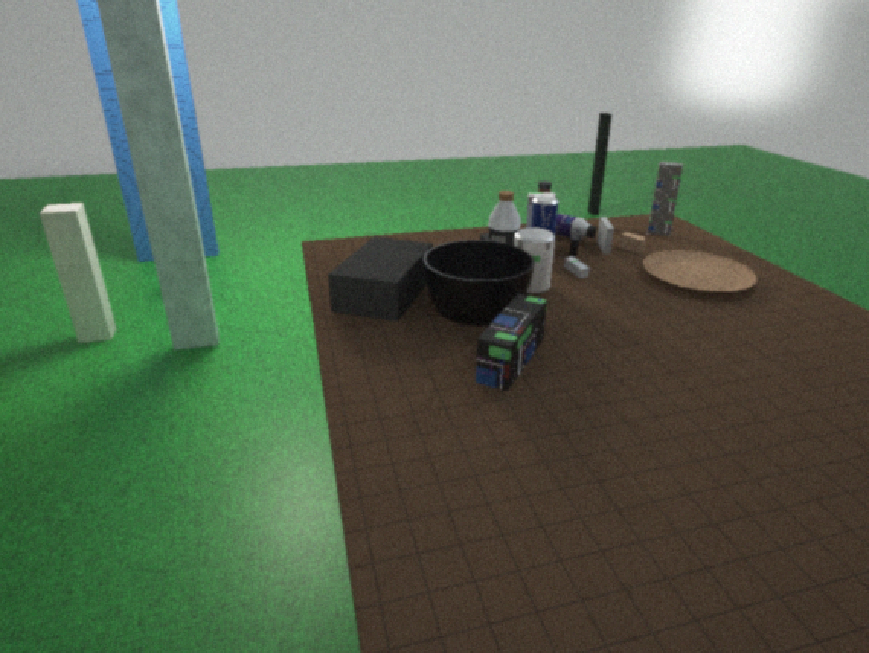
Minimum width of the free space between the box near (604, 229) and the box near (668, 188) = 137 millimeters
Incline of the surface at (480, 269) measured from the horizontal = 75 deg
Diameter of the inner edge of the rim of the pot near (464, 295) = 186 millimeters
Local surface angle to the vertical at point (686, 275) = 89 deg
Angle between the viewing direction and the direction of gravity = 62 deg
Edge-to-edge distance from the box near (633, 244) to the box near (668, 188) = 116 millimeters
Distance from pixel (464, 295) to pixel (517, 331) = 155 millimeters
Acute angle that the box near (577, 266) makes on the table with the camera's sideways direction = 72 deg
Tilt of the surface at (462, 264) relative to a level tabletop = 77 deg
